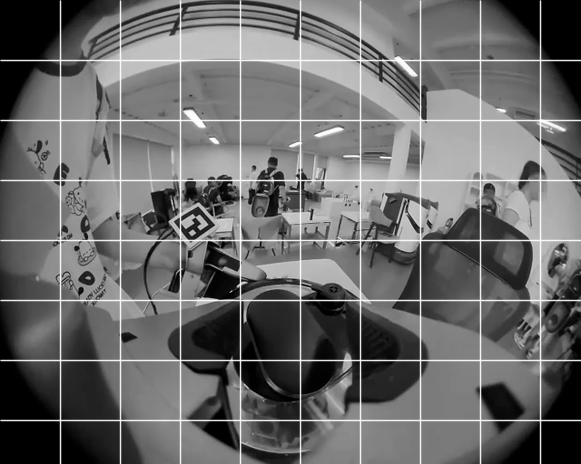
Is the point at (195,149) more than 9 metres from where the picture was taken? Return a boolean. False
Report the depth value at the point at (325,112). 2.60 metres.
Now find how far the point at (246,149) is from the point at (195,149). 2.20 metres.
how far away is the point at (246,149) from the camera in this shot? 5.26 metres.
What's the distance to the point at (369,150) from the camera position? 5.10 metres.
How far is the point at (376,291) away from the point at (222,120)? 5.19 metres.
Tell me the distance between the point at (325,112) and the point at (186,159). 5.59 metres.
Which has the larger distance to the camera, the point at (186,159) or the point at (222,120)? The point at (186,159).
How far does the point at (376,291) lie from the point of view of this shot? 1.48 metres.
